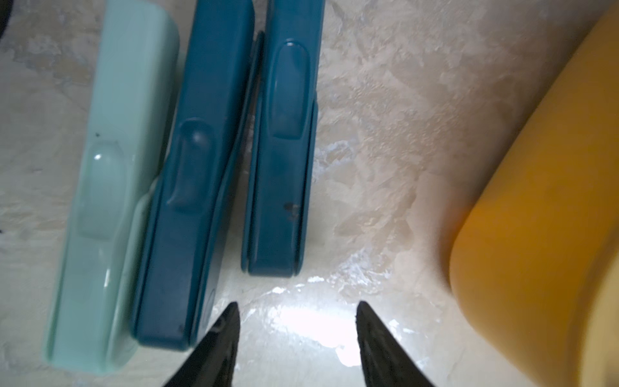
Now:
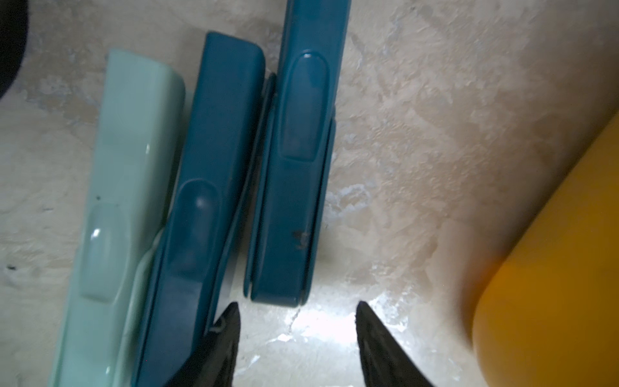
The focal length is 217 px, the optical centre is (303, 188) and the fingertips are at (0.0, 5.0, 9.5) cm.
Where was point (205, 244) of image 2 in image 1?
[203, 179]
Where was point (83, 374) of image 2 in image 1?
[80, 317]
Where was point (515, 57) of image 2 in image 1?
[475, 26]
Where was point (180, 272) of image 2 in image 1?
[179, 207]
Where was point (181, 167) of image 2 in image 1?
[178, 109]
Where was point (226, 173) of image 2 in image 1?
[221, 114]
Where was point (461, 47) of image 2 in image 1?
[429, 16]
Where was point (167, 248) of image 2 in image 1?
[166, 183]
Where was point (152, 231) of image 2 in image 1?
[150, 176]
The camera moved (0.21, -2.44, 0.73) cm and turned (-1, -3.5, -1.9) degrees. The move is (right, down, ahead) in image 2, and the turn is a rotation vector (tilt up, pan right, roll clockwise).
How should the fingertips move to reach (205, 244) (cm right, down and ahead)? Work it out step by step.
Same point in image 1: (203, 179)
Lens distortion: small
Without the rotation = (203, 179) rotated by (1, 3.5, 1.9) degrees = (219, 172)
Shift in y = 172 - 244 = -72 px
Pixels from centre = 172 - 188 = -16 px
Depth = (focal length · move down - pixels from centre · move ahead) / shift = (217 · (-2.44) - (-16) · 0.73) / (-72) = (-529.48 - (-11.68)) / (-72) = -517.8 / (-72) = 7.2 cm
Right of the camera ≈ -3.2 cm
Down from the camera ≈ 1.7 cm
From the fingertips = (right, down, depth) - fingertips = (-3.2, 1.7, 7.2) - (0.0, 5.0, 9.5) = (-3.2, -3.3, -2.3) cm
Between the fingers? no
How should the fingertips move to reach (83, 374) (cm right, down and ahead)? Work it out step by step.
Same point in image 1: (80, 317)
Lens distortion: small
Without the rotation = (80, 317) rotated by (1, 3.5, 1.9) degrees = (104, 298)
Shift in y = 298 - 374 = -76 px
Pixels from centre = 298 - 188 = 110 px
Depth = (focal length · move down - pixels from centre · move ahead) / shift = (217 · (-2.44) - 110 · 0.73) / (-76) = (-529.48 - 80.3) / (-76) = -609.78 / (-76) = 8.0 cm
Right of the camera ≈ -8.1 cm
Down from the camera ≈ 6.4 cm
From the fingertips = (right, down, depth) - fingertips = (-8.1, 6.4, 8.0) - (0.0, 5.0, 9.5) = (-8.1, 1.4, -1.5) cm
Between the fingers? no
